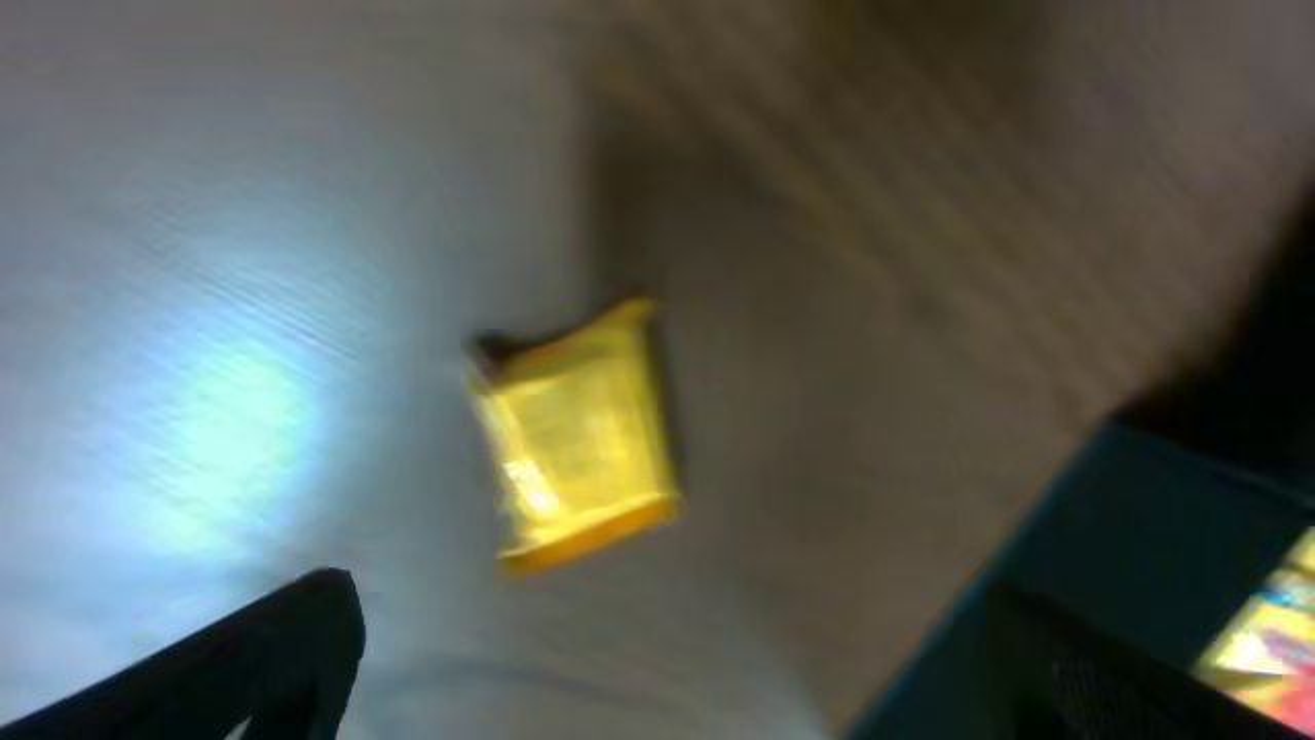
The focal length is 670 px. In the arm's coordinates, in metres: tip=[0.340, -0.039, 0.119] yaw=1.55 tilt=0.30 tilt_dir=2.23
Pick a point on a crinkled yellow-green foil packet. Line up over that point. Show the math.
Crinkled yellow-green foil packet: at (568, 393)
Where the gripper would land: (574, 395)
Gap right in the image ≈ -0.002 m
Gap up in the image ≈ 0.000 m
Image right, in the arm's axes = (cos(yaw), sin(yaw)) = (cos(1.55), sin(1.55)) = (0.021, 1.000)
Image up, in the arm's axes = (-sin(yaw), cos(yaw)) = (-1.000, 0.021)
Move = gap right × image right + gap up × image up = -0.002 × (0.021, 1.000) + 0.000 × (-1.000, 0.021) = (0.000, -0.002) m
Goal = tip + move = (0.340, -0.039) + (0.000, -0.002) = (0.340, -0.041) m
Distance to move = √(0.000² + (-0.002)²) = 0.002 m
Already lined up (within 0.02 m)? 0.002 < 0.02, so yes
